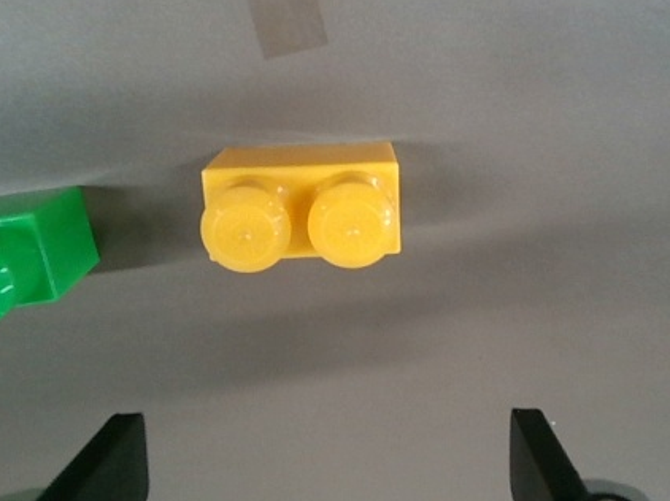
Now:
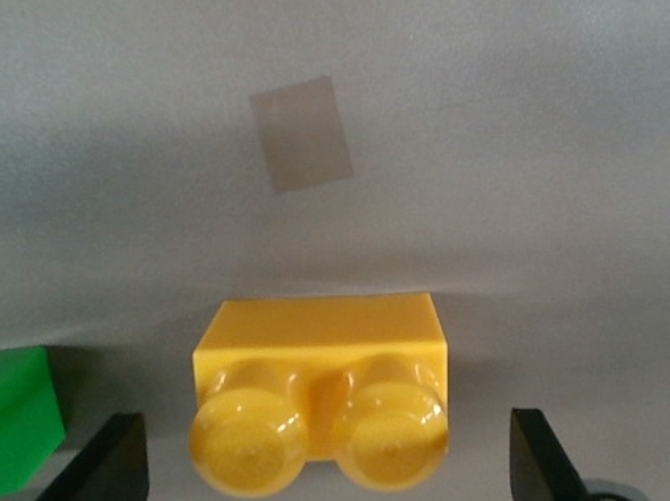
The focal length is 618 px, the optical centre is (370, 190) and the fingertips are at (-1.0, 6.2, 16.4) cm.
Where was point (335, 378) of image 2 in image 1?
[312, 193]
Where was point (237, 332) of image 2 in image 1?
[235, 160]
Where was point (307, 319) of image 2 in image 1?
[290, 155]
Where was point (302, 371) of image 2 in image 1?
[286, 185]
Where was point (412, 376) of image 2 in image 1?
[370, 184]
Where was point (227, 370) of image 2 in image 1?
[228, 182]
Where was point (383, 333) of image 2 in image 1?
[349, 158]
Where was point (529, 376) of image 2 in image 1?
[474, 212]
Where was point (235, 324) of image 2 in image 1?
[234, 157]
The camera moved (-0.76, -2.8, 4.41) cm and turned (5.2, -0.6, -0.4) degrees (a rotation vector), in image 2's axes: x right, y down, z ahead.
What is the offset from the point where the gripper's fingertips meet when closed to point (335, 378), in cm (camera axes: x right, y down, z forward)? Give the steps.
In image 1: (312, 193)
Lens distortion: small
With the camera's turn undone = (312, 193) rotated by (-5.2, 0.6, 0.4) degrees = (318, 249)
Parallax in y = 249 - 378 = -129 px
Pixels from centre = 249 - 190 = 59 px
Depth = (focal length * move down - pixels from centre * move ahead) / parallax = (618 * (-2.8) - 59 * 4.41) / (-129) = (-1730.4 - 260.19) / (-129) = -1990.59 / (-129) = 15.4 cm
Right of the camera = (x - centre x) * depth / focal length = (335 - 370) * 15.4 / 618 = -0.9 cm
Down from the camera = (y - centre y) * depth / focal length = (378 - 190) * 15.4 / 618 = 4.7 cm
Offset = (right, down, depth) - fingertips = (-0.9, 4.7, 15.4) - (-1.0, 6.2, 16.4) = (0.1, -1.5, -1.0) cm
Between the fingers? maybe
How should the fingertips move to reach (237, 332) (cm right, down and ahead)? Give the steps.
In image 1: (235, 160)
Lens distortion: small
With the camera's turn undone = (235, 160) rotated by (-5.2, 0.6, 0.4) degrees = (242, 215)
Parallax in y = 215 - 332 = -117 px
Pixels from centre = 215 - 190 = 25 px
Depth = (focal length * move down - pixels from centre * move ahead) / parallax = (618 * (-2.8) - 25 * 4.41) / (-117) = (-1730.4 - 110.25) / (-117) = -1840.65 / (-117) = 15.7 cm
Right of the camera = (x - centre x) * depth / focal length = (237 - 370) * 15.7 / 618 = -3.4 cm
Down from the camera = (y - centre y) * depth / focal length = (332 - 190) * 15.7 / 618 = 3.6 cm
Offset = (right, down, depth) - fingertips = (-3.4, 3.6, 15.7) - (-1.0, 6.2, 16.4) = (-2.4, -2.6, -0.7) cm
Between the fingers? no
